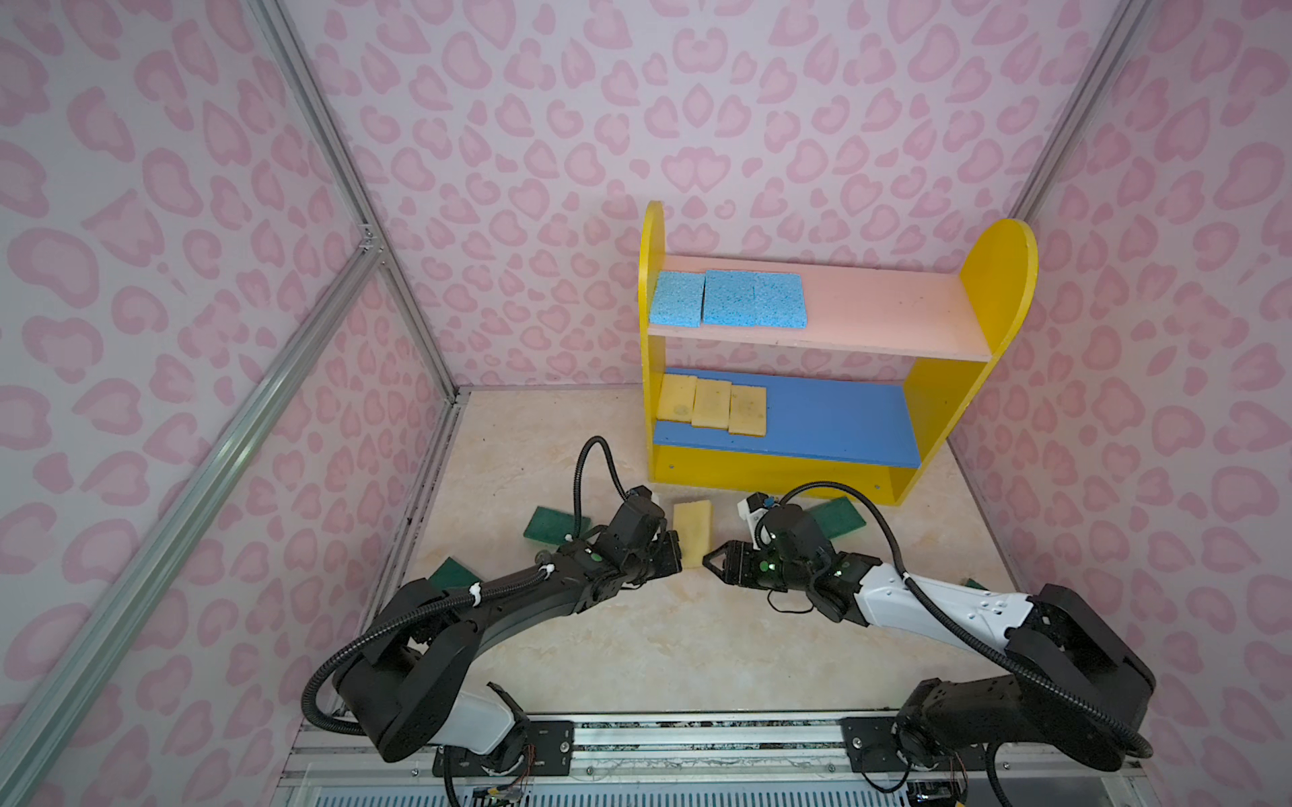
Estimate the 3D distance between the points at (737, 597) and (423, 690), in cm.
59.1
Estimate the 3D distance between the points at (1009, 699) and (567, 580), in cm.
47.7
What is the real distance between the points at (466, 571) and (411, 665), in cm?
47.2
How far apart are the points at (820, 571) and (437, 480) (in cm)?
81.3
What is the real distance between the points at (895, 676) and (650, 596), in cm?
42.4
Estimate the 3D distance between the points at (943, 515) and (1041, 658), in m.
0.623
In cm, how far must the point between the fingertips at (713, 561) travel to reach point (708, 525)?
6.4
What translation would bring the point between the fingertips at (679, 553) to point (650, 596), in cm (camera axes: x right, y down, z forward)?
-5.1, 8.5, 3.0
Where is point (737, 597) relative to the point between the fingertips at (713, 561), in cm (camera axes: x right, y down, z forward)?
4.8, 7.8, 5.4
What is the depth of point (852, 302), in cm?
76.6
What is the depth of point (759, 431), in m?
0.941
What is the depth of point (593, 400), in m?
1.217
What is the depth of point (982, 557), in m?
0.956
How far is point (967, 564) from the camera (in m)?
0.936
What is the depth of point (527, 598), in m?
0.528
